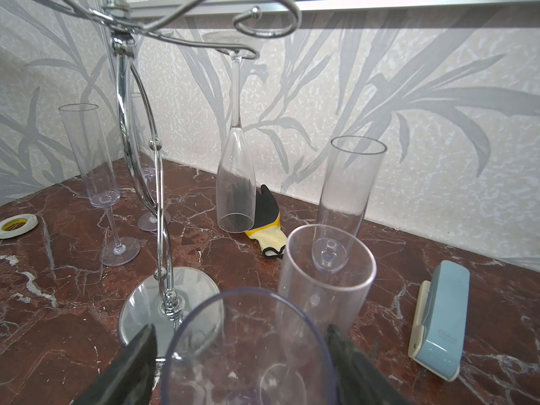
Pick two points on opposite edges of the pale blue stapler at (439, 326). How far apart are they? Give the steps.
True size ≈ 15.0 cm
Endpoints: (432, 371), (450, 261)
Apparent size = √((450 - 432)² + (371 - 261)²) = 111 px
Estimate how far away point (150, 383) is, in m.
0.082
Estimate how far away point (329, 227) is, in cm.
16.1
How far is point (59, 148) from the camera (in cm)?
68.2
